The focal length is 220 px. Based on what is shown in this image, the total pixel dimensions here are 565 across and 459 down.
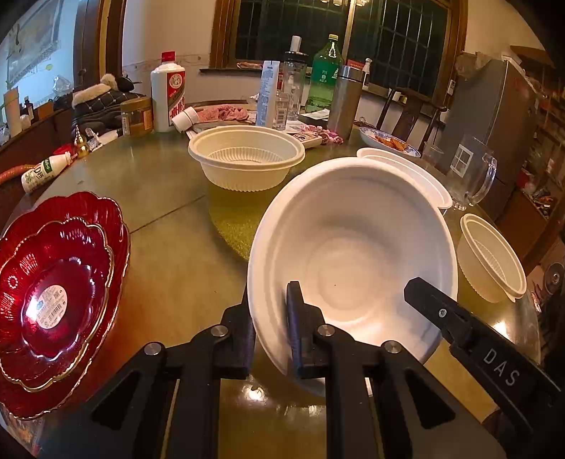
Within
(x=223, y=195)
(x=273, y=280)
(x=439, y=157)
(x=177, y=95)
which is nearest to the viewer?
(x=273, y=280)

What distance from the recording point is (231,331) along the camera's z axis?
0.255 feet

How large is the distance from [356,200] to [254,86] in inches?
62.87

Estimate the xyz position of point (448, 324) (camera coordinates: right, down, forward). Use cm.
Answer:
(9.3, 5.2, 8.7)

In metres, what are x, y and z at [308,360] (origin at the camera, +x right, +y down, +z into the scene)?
(0.009, 0.045, 0.065)

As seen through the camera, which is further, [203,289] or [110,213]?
[203,289]

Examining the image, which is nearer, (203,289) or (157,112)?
(203,289)

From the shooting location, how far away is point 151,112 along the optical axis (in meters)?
0.357

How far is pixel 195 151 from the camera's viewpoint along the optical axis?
0.720 feet

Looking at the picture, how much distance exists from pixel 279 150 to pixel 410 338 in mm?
278

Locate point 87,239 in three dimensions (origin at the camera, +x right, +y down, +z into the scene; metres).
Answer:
(-0.164, 0.008, 0.131)

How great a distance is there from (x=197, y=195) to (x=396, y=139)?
0.565m

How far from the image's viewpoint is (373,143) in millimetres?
461

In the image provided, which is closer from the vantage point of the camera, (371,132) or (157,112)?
(157,112)

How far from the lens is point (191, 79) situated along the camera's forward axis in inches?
49.93

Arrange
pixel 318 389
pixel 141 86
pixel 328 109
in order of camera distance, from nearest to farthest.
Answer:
pixel 318 389, pixel 328 109, pixel 141 86

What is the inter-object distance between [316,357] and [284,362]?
0.062ft

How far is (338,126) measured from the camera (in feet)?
1.585

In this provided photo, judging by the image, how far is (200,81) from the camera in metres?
1.285

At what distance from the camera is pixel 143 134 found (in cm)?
36.8

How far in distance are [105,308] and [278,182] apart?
0.218 metres

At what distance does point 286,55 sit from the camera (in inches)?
17.67

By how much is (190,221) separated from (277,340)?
0.203 metres
